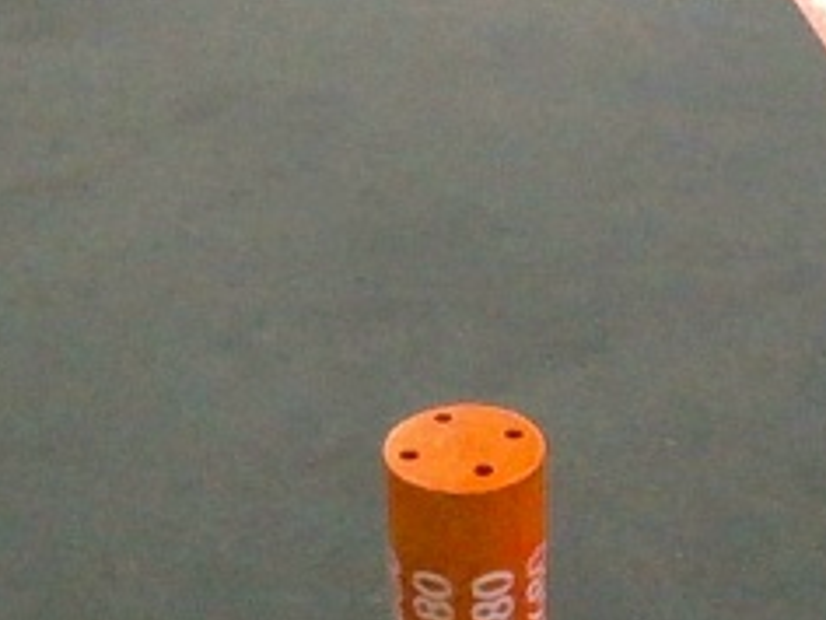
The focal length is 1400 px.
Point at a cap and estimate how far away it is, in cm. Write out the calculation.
Location: (467, 555)
Endpoints: (390, 556), (547, 556)
Size in the image = 547 - 390 = 157 px
Physical size ≈ 4.4 cm
Distance = focal length × physical size / size in the image = 1400 × 4.4 / 157 = 39.2 cm
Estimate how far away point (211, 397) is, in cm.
57.2
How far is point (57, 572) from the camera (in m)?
0.466
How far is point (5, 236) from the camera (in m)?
0.731
